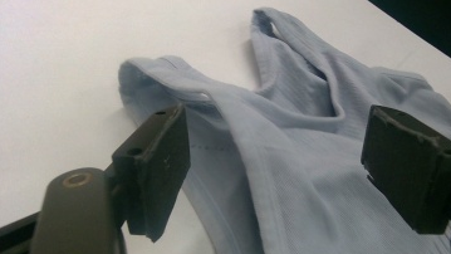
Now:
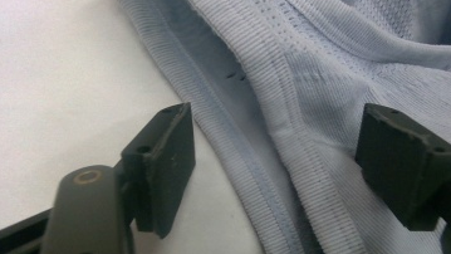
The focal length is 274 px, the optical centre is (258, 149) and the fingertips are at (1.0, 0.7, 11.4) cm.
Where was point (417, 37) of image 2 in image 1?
[315, 113]
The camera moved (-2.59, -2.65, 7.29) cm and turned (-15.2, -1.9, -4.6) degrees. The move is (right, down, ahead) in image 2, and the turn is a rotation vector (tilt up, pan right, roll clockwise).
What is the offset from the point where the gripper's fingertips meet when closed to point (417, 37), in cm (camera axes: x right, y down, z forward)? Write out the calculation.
Same point in image 1: (315, 113)
Lens distortion: small
With the camera's turn undone = (315, 113) rotated by (15.2, 1.9, 4.6) degrees = (335, 40)
Disparity in x = 335 - 417 = -82 px
Pixels from centre = 335 - 258 = 77 px
Depth = (focal length · move right - pixels from centre · move ahead) / disparity = (274 · (-2.59) - 77 · 7.29) / (-82) = (-709.66 - 561.33) / (-82) = -1270.99 / (-82) = 15.5 cm
Right of the camera ≈ 9.1 cm
Down from the camera ≈ -6.5 cm
Offset = (right, down, depth) - fingertips = (9.1, -6.5, 15.5) - (1.0, 0.7, 11.4) = (8.1, -7.2, 4.1) cm
Between the fingers? no
